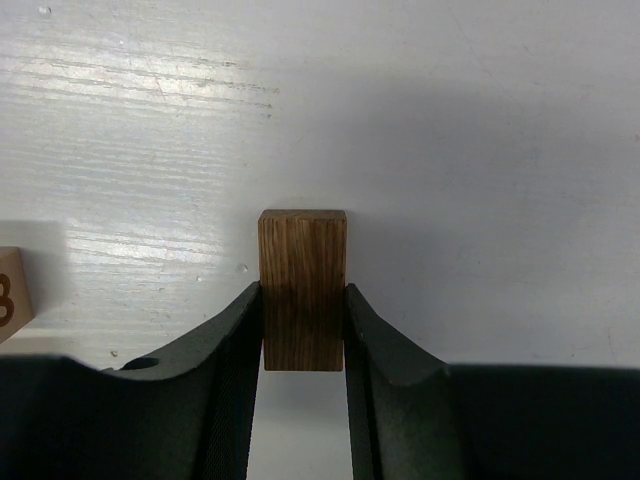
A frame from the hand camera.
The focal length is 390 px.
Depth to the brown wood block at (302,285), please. 13.6 cm.
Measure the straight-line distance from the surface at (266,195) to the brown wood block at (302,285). 3.5 cm.
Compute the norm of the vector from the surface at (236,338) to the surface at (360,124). 8.3 cm.
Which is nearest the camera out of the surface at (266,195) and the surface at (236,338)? The surface at (236,338).
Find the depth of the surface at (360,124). 13.6 cm.
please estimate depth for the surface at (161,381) 5.4 cm.
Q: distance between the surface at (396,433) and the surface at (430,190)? 10.5 cm.
